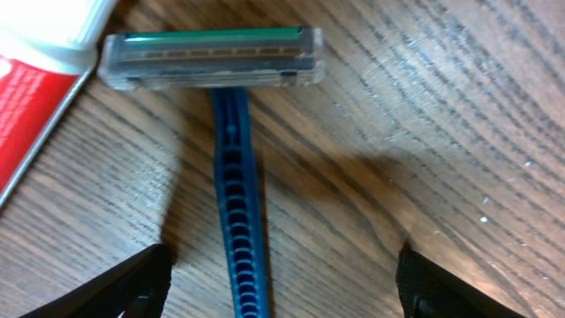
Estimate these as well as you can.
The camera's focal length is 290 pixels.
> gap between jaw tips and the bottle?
approximately 8.4cm
